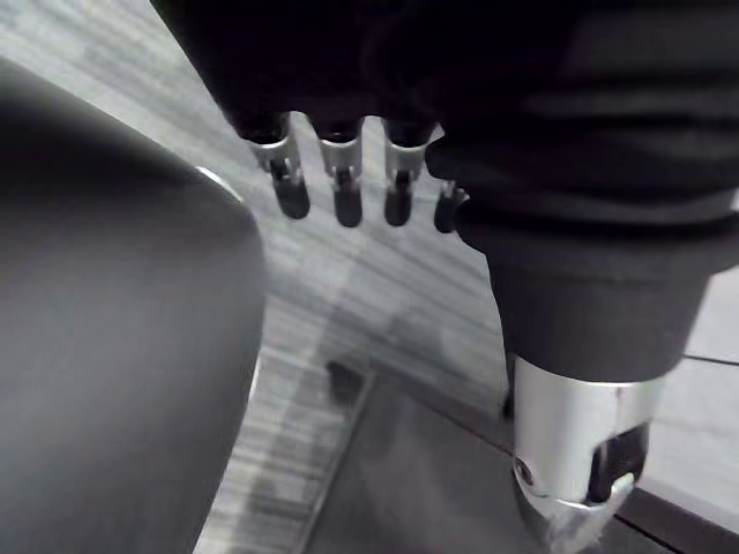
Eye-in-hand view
Estimate how far from the lens the surface at [377, 282] is. I need it in millimeters. Just the number.
=> 668
The surface at [185, 27] or the surface at [260, 454]: which one is farther away from the camera?
=> surface at [260, 454]
Figure out whether the surface at [666, 302] or the surface at [500, 358] is nearer the camera.
=> surface at [666, 302]
What distance separates the surface at [361, 366] from the camera in millimeters? Just the number.
=> 659
